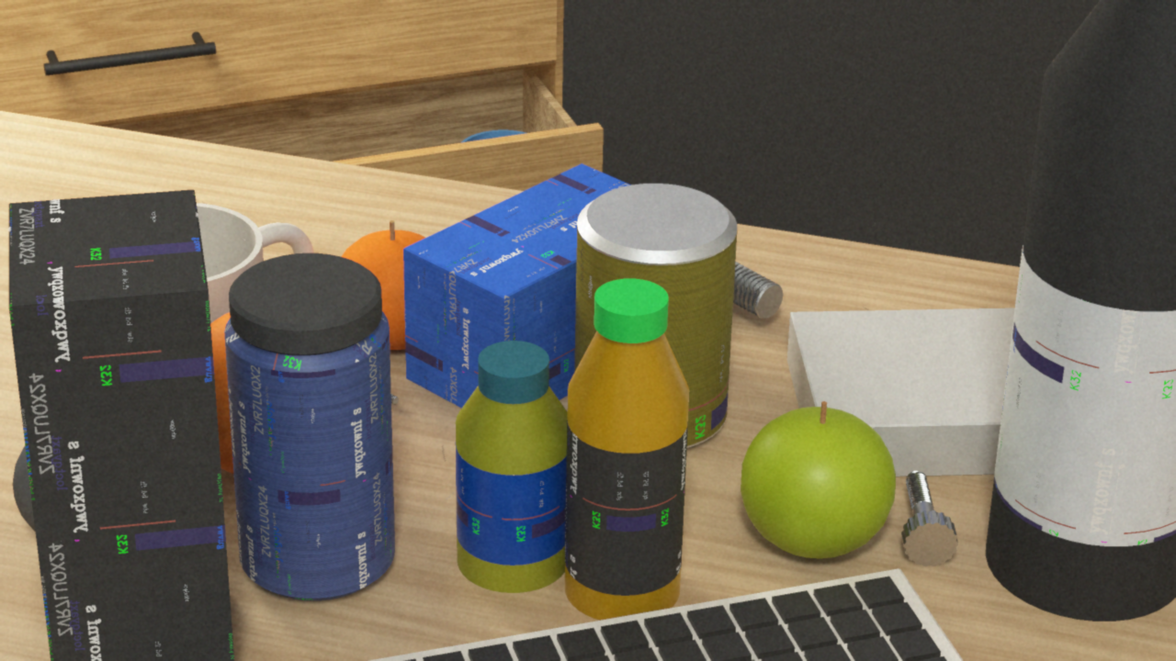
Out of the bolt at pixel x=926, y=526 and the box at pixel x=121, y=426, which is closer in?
The box
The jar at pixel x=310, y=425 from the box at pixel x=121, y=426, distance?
10.4 cm
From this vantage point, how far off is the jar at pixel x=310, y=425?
101.5 cm
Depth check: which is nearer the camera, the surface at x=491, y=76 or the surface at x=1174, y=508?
The surface at x=1174, y=508
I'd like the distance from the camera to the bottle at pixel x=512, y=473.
104.3 cm
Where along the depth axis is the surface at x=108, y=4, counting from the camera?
212.8 cm
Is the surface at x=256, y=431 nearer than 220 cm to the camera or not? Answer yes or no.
Yes
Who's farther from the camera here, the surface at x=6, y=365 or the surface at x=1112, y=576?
The surface at x=6, y=365
